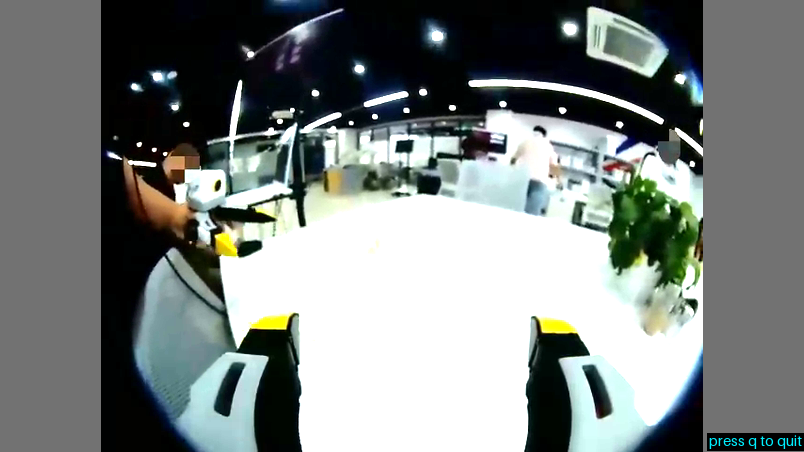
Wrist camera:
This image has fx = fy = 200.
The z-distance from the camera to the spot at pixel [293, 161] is seventy-two centimetres.
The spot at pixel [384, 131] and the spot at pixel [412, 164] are one hundred thirty-five centimetres apart.
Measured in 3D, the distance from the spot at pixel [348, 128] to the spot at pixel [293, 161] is five hundred fifty-two centimetres.
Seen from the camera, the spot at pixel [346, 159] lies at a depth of five hundred fifty-two centimetres.
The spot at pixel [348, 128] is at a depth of five hundred thirty centimetres.
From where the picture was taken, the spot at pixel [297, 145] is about seventy centimetres away.
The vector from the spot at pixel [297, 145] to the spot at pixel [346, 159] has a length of five hundred thirty-three centimetres.
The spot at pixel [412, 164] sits five hundred eighty-three centimetres from the camera.
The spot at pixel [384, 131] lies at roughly five hundred fifty centimetres from the camera.
